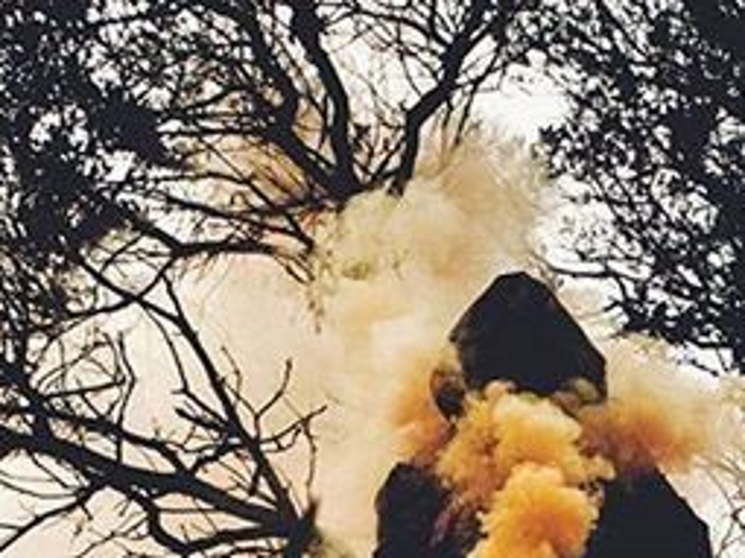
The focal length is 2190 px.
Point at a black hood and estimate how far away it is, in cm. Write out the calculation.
Pixel: (524, 340)
Endpoints: (460, 316), (603, 372)
Size in pixels = sqrt((603 - 460)^2 + (372 - 316)^2) = 154 px
True size: about 26.8 cm
Distance from the camera = focal length * true size / size in pixels = 2190 * 26.8 / 154 = 381.1 cm
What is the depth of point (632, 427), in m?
3.863
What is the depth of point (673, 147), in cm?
366.7
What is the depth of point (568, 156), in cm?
378.3
